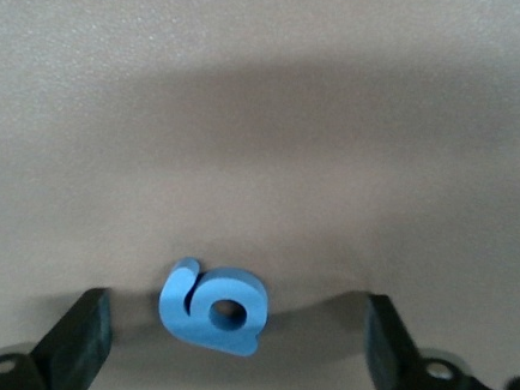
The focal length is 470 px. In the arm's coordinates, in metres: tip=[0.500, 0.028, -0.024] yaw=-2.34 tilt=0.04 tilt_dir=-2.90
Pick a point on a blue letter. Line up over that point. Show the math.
Blue letter: pixel (215, 306)
Spot straight below the gripper: (238, 318)
Offset right in the picture: about -0.007 m
Offset up in the picture: about 0.013 m
Picture right, in the arm's axes = (cos(yaw), sin(yaw)) = (cos(-2.34), sin(-2.34)) = (-0.696, -0.718)
Picture up, in the arm's axes = (-sin(yaw), cos(yaw)) = (0.718, -0.696)
Move = offset right * picture right + offset up * picture up = -0.007 * (-0.696, -0.718) + 0.013 * (0.718, -0.696) = (0.014, -0.004) m
New position = tip + move = (0.500, 0.028) + (0.014, -0.004) = (0.514, 0.024) m
Length of the move = sqrt(0.014^2 + (-0.004)^2) = 0.015 m
Already lined up (within 0.02 m)? 0.015 < 0.02, so yes
